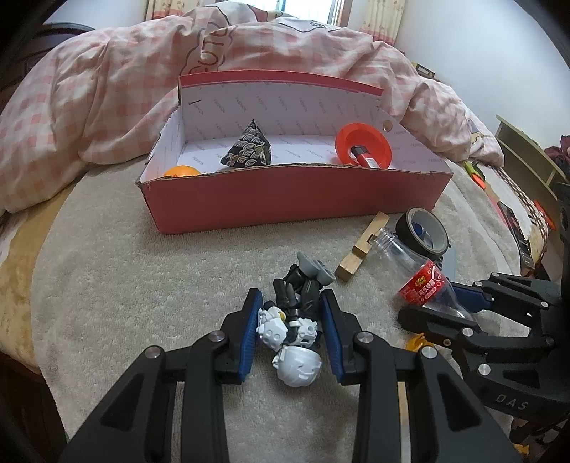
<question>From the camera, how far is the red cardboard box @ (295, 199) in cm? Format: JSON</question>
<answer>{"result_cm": 15.1}</answer>
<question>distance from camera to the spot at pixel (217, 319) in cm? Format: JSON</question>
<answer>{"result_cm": 11.2}</answer>
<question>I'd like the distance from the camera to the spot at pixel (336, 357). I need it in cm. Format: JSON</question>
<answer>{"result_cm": 7.2}</answer>
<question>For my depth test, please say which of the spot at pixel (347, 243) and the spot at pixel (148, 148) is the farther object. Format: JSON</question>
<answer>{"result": "spot at pixel (148, 148)"}</answer>
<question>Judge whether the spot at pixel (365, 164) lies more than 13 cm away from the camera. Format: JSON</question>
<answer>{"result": true}</answer>
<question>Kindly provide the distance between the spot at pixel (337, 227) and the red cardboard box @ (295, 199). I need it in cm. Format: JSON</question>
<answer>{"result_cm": 4.4}</answer>
